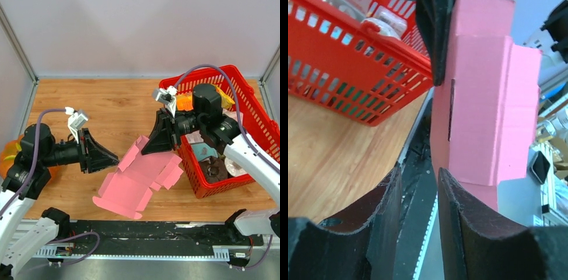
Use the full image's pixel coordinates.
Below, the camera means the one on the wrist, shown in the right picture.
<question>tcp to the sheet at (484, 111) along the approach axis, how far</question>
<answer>2.0 centimetres.</answer>
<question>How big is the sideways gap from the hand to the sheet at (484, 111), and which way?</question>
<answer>Right: 3.6 centimetres.</answer>
